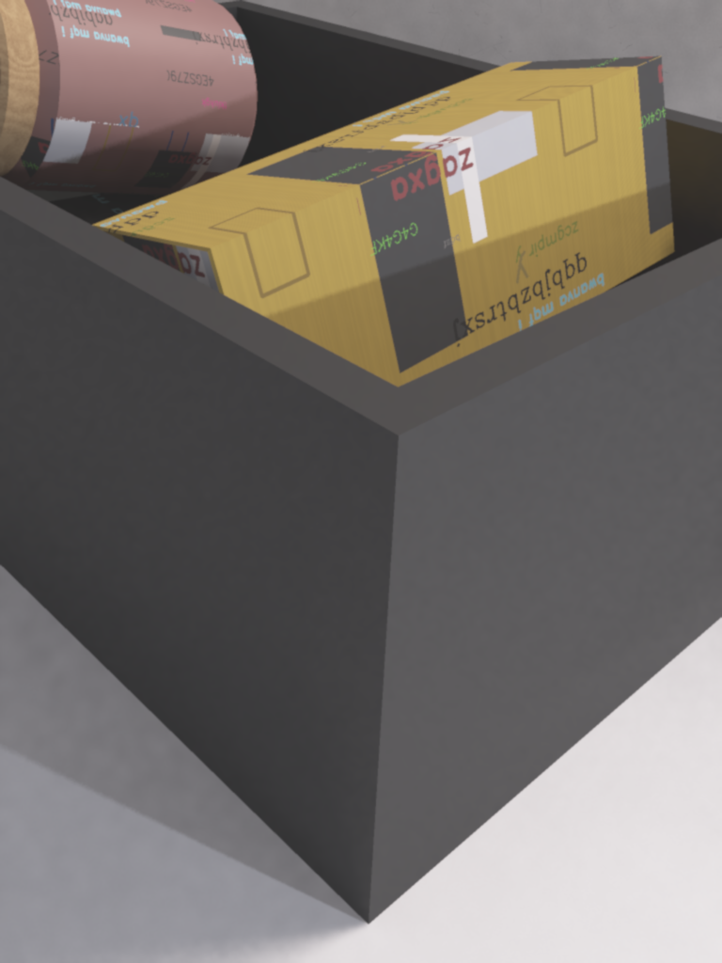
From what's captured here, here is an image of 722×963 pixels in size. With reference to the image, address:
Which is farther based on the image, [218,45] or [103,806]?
[218,45]

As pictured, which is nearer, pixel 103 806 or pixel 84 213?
pixel 103 806

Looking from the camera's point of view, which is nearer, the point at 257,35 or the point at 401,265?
the point at 401,265

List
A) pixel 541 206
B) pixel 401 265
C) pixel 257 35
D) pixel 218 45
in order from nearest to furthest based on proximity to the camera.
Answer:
pixel 401 265
pixel 541 206
pixel 218 45
pixel 257 35

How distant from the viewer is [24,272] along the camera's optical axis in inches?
12.05

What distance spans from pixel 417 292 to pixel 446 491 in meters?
0.112

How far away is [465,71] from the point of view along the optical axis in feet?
1.531

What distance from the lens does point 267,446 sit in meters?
0.244

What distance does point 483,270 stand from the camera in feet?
1.107

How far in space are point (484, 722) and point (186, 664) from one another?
0.097 metres

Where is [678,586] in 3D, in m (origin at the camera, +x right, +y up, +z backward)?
(0.113, -0.037, -0.366)

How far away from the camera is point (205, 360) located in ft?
0.820

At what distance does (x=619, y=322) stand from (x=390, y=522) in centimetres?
8.2

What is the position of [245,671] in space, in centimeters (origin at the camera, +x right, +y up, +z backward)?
(-3.3, -5.5, -29.9)

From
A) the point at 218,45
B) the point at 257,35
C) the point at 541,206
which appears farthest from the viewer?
the point at 257,35

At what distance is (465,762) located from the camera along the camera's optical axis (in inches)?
11.88

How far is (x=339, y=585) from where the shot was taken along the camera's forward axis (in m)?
0.244

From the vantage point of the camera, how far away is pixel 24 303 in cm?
31.4

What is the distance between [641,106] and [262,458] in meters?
0.211

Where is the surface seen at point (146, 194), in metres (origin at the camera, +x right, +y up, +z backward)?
(-0.094, 0.126, -0.451)

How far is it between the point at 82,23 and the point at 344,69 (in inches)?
6.98

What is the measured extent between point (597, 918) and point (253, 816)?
0.111m

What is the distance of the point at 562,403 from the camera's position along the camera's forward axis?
0.248m
